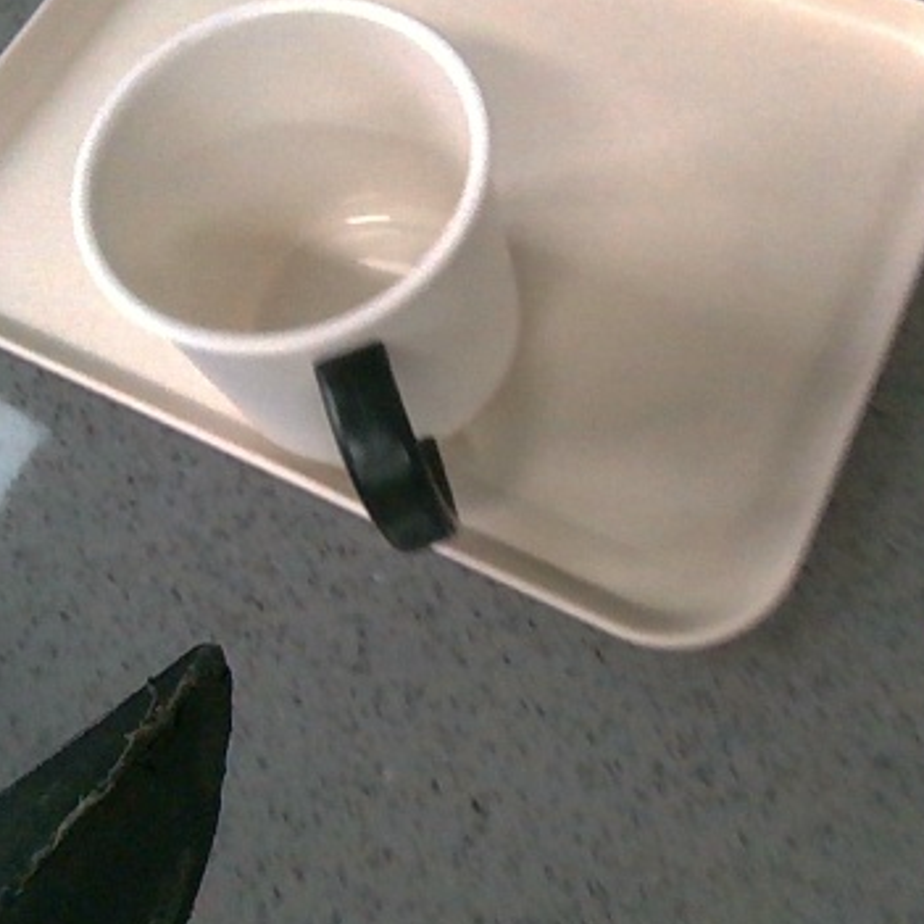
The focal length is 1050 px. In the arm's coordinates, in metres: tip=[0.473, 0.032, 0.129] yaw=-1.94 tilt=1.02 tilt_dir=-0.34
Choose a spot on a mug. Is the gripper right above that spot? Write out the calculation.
Mug: at (277, 196)
Going straight down, the gripper lands at: (637, 876)
Offset right in the image ≈ -0.102 m
Offset up in the image ≈ 0.177 m
Image right, in the arm's axes = (cos(yaw), sin(yaw)) = (cos(-1.94), sin(-1.94)) = (-0.361, -0.933)
Image up, in the arm's axes = (-sin(yaw), cos(yaw)) = (0.933, -0.361)
Move = offset right * image right + offset up * image up = -0.102 * (-0.361, -0.933) + 0.177 * (0.933, -0.361) = (0.202, 0.031) m
Target = tip + move = (0.473, 0.032) + (0.202, 0.031) = (0.675, 0.063) m
Length of the move = sqrt(0.202^2 + 0.031^2) = 0.204 m
Lined up (within 0.02 m)? 0.204 >= 0.02, so no
